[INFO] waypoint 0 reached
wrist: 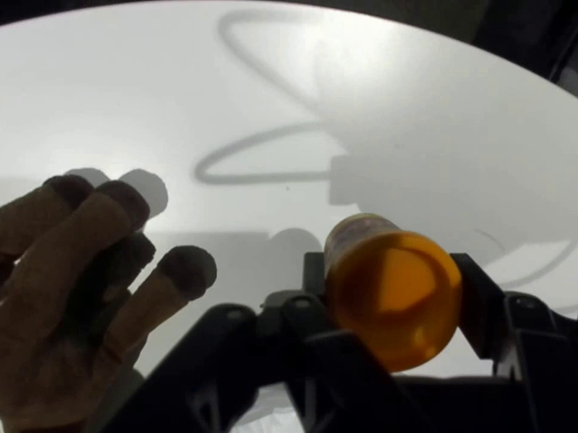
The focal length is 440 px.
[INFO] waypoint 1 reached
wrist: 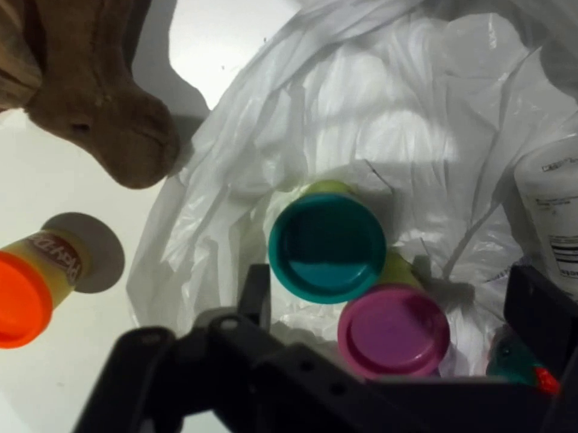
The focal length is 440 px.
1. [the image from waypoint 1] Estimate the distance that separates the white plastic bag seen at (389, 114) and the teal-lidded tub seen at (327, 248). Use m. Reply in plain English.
The straight-line distance between the white plastic bag seen at (389, 114) and the teal-lidded tub seen at (327, 248) is 0.077 metres.
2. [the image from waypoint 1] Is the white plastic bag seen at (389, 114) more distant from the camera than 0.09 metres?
yes
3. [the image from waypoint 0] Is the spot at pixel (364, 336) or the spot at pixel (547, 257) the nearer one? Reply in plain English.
Between the spot at pixel (364, 336) and the spot at pixel (547, 257), the lens is nearest to the spot at pixel (364, 336).
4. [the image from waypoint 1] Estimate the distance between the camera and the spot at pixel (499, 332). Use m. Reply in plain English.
Looking through the camera, the spot at pixel (499, 332) is about 0.246 metres away.
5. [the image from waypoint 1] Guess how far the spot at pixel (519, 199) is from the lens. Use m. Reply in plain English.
Measured from the camera, the spot at pixel (519, 199) is 0.215 metres away.
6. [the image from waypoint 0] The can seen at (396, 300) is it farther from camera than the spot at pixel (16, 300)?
no
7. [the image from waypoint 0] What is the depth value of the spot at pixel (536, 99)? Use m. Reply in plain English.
From the lens, the spot at pixel (536, 99) is about 0.291 metres away.
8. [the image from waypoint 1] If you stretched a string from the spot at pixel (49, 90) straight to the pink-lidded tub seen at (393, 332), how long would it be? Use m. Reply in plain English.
As the crow flies, the spot at pixel (49, 90) to the pink-lidded tub seen at (393, 332) is 0.177 metres.
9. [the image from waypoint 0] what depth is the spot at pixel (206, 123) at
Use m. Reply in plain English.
The camera is separated from the spot at pixel (206, 123) by 0.275 metres.
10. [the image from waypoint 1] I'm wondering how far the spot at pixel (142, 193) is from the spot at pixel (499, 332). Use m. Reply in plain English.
From the spot at pixel (499, 332) to the spot at pixel (142, 193) it is 0.215 metres.
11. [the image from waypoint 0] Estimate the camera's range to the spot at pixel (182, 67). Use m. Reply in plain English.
The distance from the camera to the spot at pixel (182, 67) comes out to 0.267 metres.
